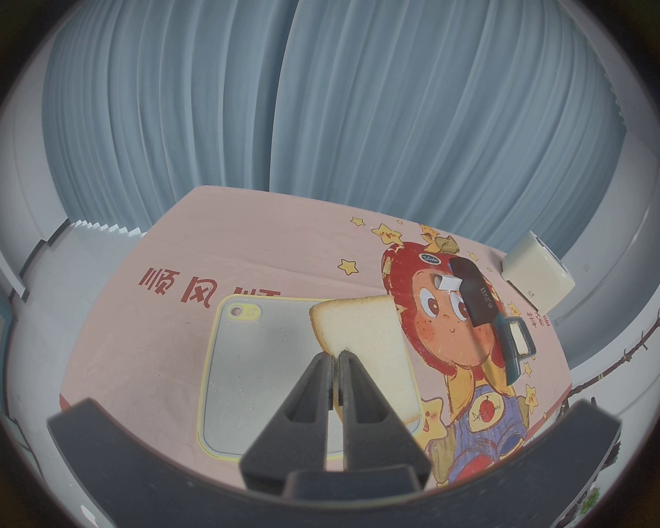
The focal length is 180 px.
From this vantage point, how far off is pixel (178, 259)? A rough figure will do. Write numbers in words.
Twenty-five centimetres.
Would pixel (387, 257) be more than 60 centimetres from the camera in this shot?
No.
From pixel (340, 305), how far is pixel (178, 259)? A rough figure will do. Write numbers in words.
Thirty-one centimetres.
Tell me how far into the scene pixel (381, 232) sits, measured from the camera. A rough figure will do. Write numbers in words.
Forty-three centimetres.
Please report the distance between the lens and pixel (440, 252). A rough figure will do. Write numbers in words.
Forty-three centimetres.
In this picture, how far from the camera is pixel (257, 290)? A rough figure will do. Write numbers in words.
Twenty-five centimetres.
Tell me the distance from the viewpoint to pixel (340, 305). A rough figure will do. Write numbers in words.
Nine centimetres.
